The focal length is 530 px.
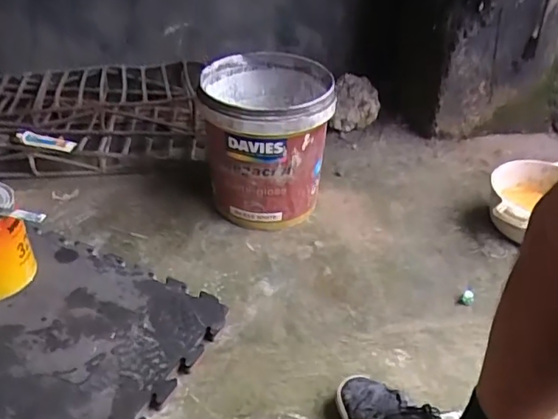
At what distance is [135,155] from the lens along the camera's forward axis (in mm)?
1395

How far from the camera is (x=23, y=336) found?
36.06 inches

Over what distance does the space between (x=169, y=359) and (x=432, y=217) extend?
709mm

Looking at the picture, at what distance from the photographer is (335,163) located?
1510 millimetres

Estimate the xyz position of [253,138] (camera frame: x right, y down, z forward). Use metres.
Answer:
(-0.052, -0.143, 1.059)

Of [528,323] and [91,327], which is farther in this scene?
[91,327]

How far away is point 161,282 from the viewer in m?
1.044

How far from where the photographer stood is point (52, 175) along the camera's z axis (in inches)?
54.41

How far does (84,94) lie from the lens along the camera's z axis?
166.6 cm

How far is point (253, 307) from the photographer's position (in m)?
1.016

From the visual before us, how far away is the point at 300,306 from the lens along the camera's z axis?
40.47 inches

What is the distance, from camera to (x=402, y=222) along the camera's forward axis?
1.258 m

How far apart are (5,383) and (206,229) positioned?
524mm

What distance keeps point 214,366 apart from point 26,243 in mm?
444

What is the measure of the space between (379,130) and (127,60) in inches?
34.04

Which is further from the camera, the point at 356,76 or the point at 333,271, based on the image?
the point at 356,76

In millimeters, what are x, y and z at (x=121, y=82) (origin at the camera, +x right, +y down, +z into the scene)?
(-498, -402, 1660)

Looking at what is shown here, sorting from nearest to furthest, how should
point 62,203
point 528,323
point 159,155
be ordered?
point 528,323, point 62,203, point 159,155

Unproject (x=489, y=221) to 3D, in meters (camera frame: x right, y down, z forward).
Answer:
(0.509, 0.029, 1.268)

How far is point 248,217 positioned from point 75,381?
1.672 feet

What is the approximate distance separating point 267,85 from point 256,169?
29.7 cm

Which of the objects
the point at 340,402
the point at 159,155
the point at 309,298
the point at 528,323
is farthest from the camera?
the point at 159,155

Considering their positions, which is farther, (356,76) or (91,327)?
(356,76)
